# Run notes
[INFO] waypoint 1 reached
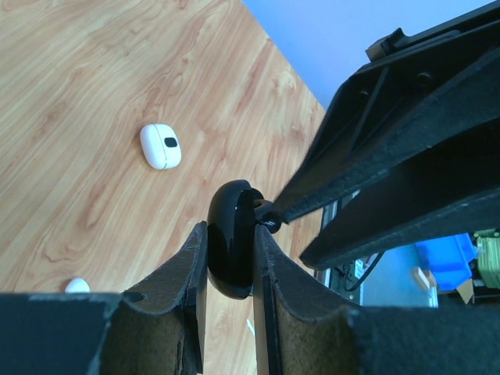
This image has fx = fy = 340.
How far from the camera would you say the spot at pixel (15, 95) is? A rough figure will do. approx. 296 mm
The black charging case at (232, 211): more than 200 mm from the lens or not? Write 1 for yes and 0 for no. 0
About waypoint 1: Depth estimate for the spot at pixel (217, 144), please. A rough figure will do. approx. 487 mm
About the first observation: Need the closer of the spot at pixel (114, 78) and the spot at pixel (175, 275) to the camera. the spot at pixel (175, 275)
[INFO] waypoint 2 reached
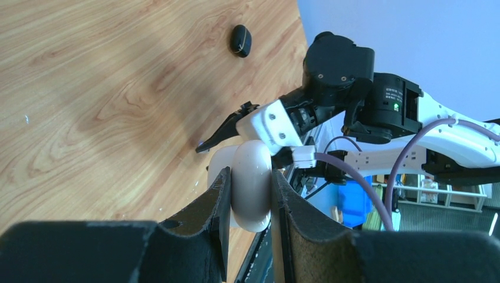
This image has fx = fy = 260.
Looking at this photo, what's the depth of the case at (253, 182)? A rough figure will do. approx. 134 mm
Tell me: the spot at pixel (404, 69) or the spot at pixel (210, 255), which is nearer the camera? the spot at pixel (210, 255)
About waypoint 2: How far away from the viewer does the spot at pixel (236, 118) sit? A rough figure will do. approx. 306 mm
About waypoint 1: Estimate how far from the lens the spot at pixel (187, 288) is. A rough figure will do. approx. 83 mm
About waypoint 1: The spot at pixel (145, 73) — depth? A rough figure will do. approx. 420 mm
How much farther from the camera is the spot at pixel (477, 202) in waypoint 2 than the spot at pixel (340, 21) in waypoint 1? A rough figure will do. 3238 mm
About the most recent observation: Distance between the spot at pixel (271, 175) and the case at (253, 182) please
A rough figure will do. approx. 11 mm
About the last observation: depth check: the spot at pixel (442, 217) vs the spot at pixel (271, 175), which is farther the spot at pixel (442, 217)
